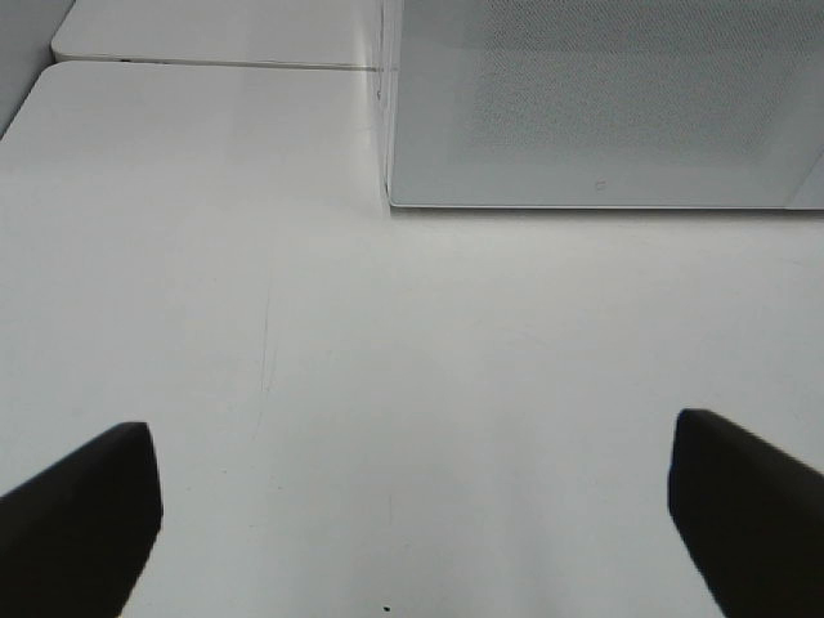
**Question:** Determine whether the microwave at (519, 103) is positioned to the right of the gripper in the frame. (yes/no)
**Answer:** yes

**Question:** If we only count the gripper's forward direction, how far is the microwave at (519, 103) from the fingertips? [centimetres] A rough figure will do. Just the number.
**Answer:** 39

